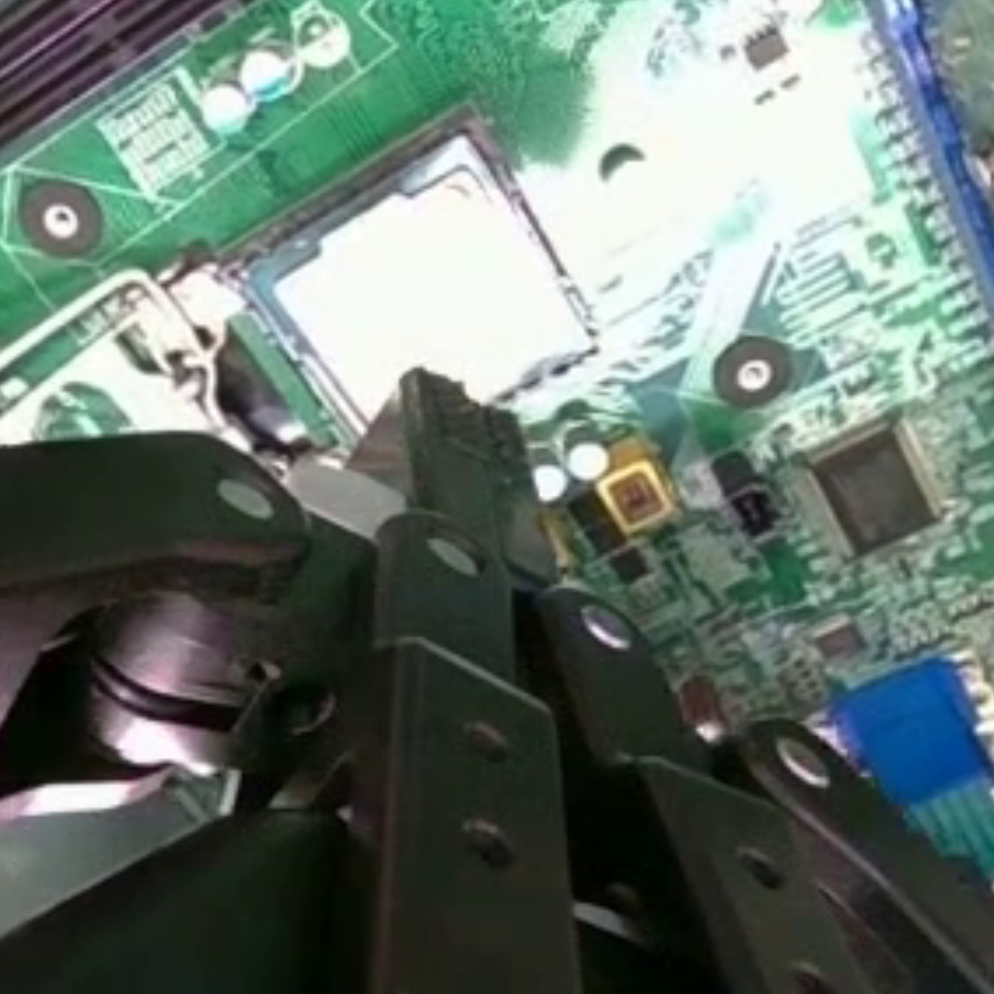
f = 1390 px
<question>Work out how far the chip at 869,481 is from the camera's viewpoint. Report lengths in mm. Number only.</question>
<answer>220</answer>
